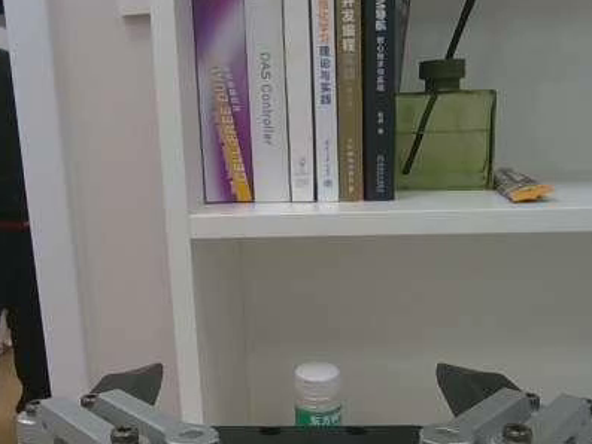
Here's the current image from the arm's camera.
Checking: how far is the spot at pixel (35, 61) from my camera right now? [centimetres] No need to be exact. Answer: 67 centimetres
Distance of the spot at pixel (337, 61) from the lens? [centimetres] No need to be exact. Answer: 47 centimetres
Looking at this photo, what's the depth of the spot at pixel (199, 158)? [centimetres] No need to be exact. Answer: 49 centimetres
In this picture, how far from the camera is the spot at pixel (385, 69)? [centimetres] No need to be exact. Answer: 47 centimetres
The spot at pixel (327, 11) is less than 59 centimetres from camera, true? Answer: yes
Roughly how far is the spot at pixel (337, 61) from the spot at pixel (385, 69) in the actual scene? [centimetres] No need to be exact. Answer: 4 centimetres
